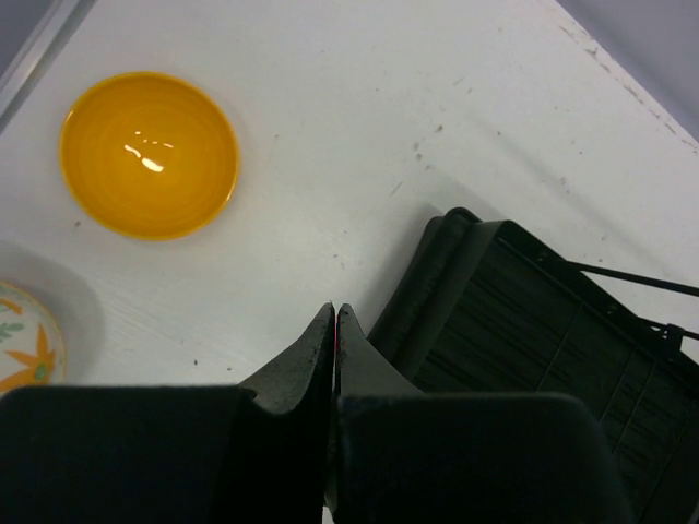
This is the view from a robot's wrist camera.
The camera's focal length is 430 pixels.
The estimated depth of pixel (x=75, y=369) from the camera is 35.6 cm.
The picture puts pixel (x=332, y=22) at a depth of 40.0 cm.
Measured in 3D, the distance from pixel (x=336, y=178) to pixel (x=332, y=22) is 14.7 cm.
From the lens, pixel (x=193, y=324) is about 38.0 cm away.
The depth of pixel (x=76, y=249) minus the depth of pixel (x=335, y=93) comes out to -5.4 cm.
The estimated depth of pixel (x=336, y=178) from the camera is 40.9 cm.
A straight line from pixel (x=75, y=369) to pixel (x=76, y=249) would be 10.2 cm long.
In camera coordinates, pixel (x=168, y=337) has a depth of 37.5 cm.
